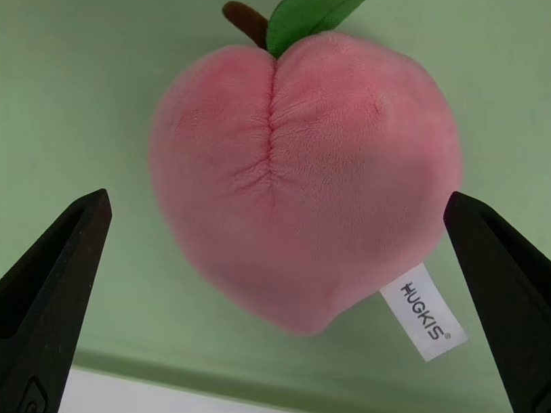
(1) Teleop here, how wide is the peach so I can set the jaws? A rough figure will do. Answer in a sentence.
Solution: I'd say 112 millimeters.
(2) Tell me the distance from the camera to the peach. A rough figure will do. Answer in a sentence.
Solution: I'd say 149 millimeters.
